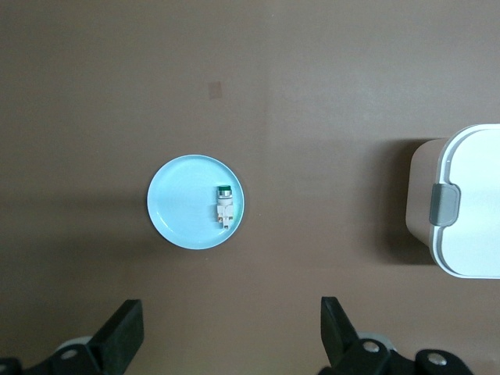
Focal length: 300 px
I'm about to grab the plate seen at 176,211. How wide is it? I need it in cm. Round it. 19 cm
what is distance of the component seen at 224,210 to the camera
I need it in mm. 564 mm
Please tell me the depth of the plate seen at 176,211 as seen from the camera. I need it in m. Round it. 0.59 m
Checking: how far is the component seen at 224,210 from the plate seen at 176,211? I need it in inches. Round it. 4 in
